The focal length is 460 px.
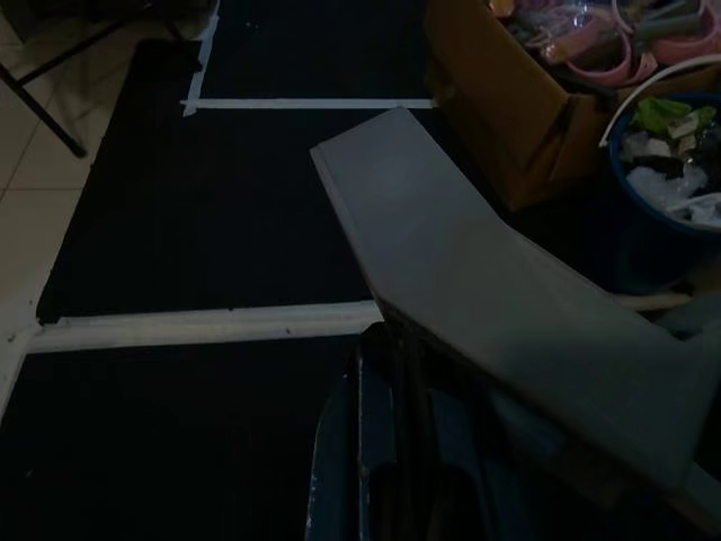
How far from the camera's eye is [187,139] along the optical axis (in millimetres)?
1081

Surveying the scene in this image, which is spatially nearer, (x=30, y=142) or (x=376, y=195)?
(x=376, y=195)

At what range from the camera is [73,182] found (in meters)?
1.013

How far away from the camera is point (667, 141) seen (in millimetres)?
719

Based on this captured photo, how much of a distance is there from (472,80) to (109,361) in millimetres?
861

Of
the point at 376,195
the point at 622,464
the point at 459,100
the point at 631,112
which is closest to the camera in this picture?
the point at 622,464

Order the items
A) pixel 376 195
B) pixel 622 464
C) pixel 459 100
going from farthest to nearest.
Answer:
pixel 459 100 > pixel 376 195 > pixel 622 464

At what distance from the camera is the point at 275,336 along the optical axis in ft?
2.692

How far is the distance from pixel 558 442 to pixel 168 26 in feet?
4.476

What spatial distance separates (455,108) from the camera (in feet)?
3.418

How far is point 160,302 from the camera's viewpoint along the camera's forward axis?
86.2 cm

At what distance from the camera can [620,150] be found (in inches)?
28.35

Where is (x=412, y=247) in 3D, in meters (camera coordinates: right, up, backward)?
(0.010, 0.003, -0.088)

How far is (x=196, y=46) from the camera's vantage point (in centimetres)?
127.3

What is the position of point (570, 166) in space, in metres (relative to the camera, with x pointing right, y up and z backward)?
(0.374, 0.177, -0.820)

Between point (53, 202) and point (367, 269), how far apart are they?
1127mm

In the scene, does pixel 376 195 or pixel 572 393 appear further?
pixel 376 195

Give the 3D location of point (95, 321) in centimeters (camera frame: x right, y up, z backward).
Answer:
(-49.3, -10.5, -84.4)

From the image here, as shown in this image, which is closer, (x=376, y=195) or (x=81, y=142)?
(x=376, y=195)

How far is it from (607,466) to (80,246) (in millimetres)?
1055

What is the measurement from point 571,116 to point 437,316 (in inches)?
30.67

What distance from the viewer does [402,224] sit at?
92mm
